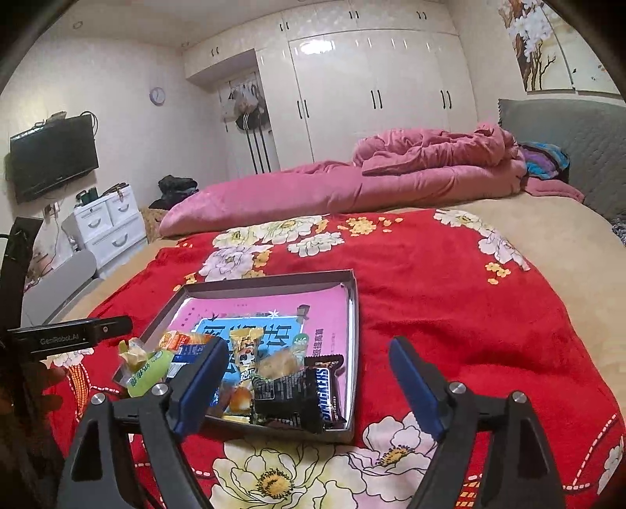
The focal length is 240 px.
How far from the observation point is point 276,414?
158mm

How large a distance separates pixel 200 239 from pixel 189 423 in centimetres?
69.7

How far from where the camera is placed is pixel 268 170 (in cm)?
319.2

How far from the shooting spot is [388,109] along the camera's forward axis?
6.644 ft

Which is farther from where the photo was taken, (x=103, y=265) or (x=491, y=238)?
(x=103, y=265)

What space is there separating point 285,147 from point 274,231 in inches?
90.25

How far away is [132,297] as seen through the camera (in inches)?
17.41

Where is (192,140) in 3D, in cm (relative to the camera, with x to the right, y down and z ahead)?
(-145.6, -164.8, 237.5)

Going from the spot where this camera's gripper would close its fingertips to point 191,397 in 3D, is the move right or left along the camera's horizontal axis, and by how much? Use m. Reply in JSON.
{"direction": "left", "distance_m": 0.043}

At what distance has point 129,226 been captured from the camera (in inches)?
52.54

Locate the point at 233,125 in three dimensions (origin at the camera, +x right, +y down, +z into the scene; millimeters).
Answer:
(-1112, -2151, 2868)

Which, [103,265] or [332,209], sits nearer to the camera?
[332,209]

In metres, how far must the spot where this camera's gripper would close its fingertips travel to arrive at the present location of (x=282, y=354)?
0.107

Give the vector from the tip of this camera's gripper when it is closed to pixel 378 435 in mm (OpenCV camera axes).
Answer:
(55, 95, 29)

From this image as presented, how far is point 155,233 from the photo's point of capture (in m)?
1.512

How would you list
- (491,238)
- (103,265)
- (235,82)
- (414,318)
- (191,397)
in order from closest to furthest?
(191,397) → (414,318) → (491,238) → (103,265) → (235,82)

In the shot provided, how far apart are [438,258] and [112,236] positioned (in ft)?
5.766

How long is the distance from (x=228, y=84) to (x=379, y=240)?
359.6 cm

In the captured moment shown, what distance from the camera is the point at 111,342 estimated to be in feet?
1.085

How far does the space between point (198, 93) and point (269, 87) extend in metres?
1.151

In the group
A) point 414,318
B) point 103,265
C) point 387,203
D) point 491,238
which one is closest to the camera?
point 414,318

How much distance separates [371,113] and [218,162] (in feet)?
6.995

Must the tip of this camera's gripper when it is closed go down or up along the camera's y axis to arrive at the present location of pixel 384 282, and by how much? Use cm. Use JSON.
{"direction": "up", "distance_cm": 2.5}

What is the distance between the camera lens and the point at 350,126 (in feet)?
7.243

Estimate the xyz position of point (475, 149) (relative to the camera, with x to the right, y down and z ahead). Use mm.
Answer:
(589, -446, 622)

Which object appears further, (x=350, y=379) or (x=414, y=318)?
(x=414, y=318)

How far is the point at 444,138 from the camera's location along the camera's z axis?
698 mm
